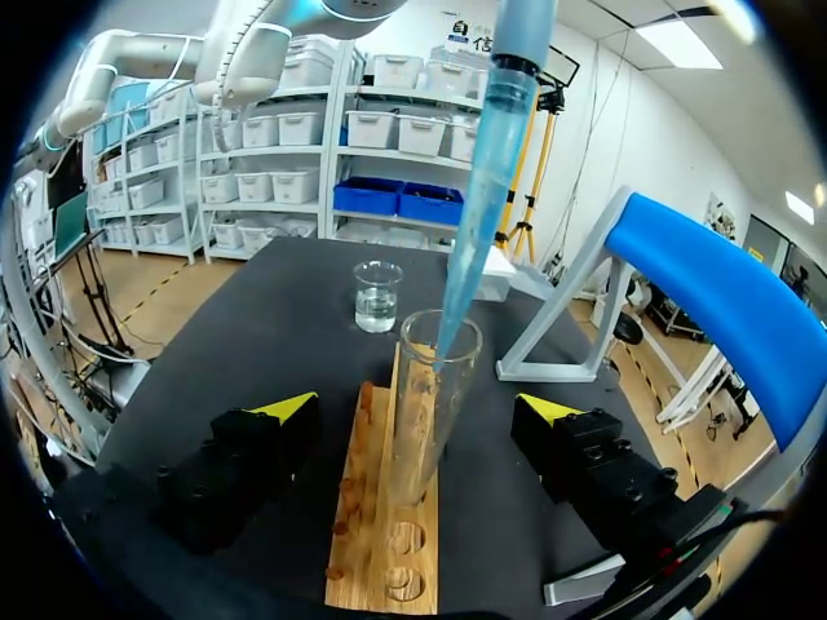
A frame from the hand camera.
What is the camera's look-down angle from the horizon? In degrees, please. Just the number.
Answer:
35
